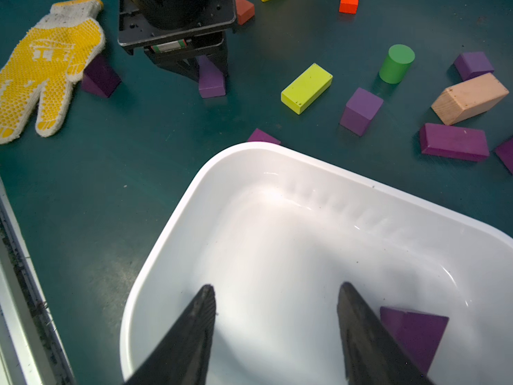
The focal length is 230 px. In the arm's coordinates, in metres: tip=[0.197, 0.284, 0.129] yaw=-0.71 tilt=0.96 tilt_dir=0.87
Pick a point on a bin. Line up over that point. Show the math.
Bin: at (263, 151)
Where the gripper would land: (273, 303)
Error right in the picture ≈ -0.009 m
Error up in the picture ≈ 0.101 m
Picture right, in the arm's axes = (cos(yaw), sin(yaw)) = (cos(-0.71), sin(-0.71)) = (0.758, -0.652)
Picture up, in the arm's axes = (-sin(yaw), cos(yaw)) = (0.652, 0.758)
Move = error right * picture right + error up * picture up = -0.009 * (0.758, -0.652) + 0.101 * (0.652, 0.758) = (0.059, 0.082) m
Goal = tip + move = (0.197, 0.284) + (0.059, 0.082) = (0.256, 0.366) m
Distance to move = sqrt(0.059^2 + 0.082^2) = 0.101 m
Already lined up (within 0.02 m)? 0.101 >= 0.02, so no
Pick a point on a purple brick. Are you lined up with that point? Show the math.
Purple brick: at (99, 77)
Where the gripper would land: (273, 303)
Error right in the picture ≈ -0.211 m
Error up in the picture ≈ 0.219 m
Picture right, in the arm's axes = (cos(yaw), sin(yaw)) = (cos(-0.71), sin(-0.71)) = (0.758, -0.652)
Picture up, in the arm's axes = (-sin(yaw), cos(yaw)) = (0.652, 0.758)
Move = error right * picture right + error up * picture up = -0.211 * (0.758, -0.652) + 0.219 * (0.652, 0.758) = (-0.017, 0.304) m
Goal = tip + move = (0.197, 0.284) + (-0.017, 0.304) = (0.180, 0.588) m
Distance to move = sqrt((-0.017)^2 + 0.304^2) = 0.304 m
Lined up (within 0.02 m)? 0.304 >= 0.02, so no
